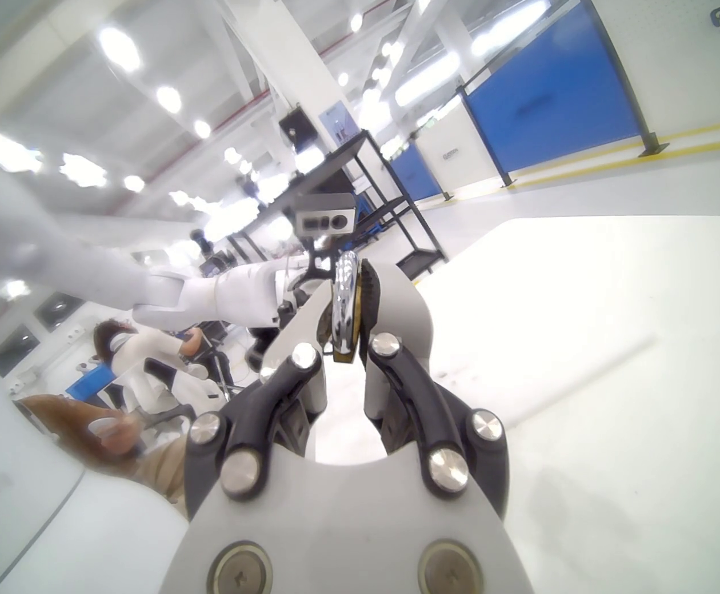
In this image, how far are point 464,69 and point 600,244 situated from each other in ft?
17.192

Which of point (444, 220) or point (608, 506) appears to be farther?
point (444, 220)

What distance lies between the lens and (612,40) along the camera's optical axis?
4.466ft

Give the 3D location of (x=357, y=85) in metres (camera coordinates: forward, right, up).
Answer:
(4.534, -0.050, 3.672)

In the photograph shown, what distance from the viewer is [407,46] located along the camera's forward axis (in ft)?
13.757

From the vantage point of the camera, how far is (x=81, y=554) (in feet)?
0.539

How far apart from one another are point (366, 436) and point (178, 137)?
566.6 centimetres

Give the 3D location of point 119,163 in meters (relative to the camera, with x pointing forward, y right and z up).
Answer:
(3.942, -3.779, 2.096)

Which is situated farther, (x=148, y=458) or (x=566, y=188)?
(x=566, y=188)

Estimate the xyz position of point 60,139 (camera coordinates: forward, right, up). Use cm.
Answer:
(300.0, -379.9, 199.8)

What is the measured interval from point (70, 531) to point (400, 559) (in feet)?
0.901

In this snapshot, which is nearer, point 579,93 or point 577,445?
point 577,445

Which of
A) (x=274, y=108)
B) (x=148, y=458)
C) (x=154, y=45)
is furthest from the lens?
(x=274, y=108)

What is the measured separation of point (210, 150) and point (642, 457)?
19.071 feet

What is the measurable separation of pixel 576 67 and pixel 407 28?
3.743 meters

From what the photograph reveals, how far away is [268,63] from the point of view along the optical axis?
2986 millimetres

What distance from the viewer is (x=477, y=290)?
508 mm

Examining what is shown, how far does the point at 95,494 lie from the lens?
0.695 ft

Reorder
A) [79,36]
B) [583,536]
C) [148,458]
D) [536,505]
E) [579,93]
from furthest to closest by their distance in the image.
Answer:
[79,36], [579,93], [148,458], [536,505], [583,536]

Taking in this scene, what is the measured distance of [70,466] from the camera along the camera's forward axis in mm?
219

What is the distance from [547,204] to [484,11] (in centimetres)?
417.2

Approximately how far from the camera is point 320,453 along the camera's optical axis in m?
0.401

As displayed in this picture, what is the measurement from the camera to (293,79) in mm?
3162
